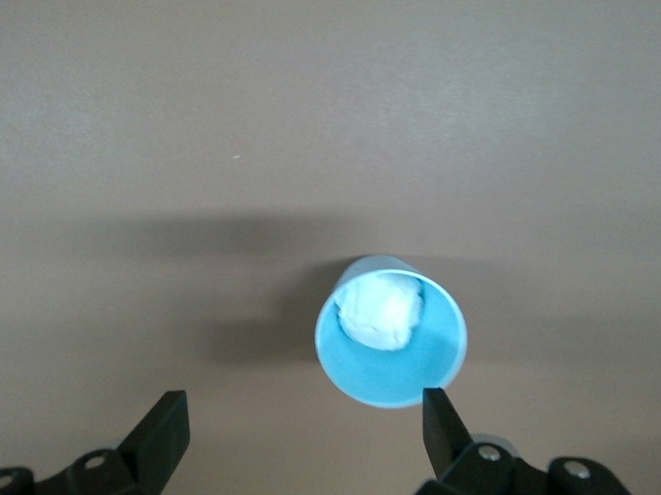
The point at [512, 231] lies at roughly 0.268 meters from the camera.
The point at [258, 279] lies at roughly 0.283 meters from the camera.
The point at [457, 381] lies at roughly 0.294 meters from the camera.
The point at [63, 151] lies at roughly 0.269 meters from the camera.
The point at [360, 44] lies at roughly 0.246 meters from the camera.
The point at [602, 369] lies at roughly 0.287 meters from the camera.
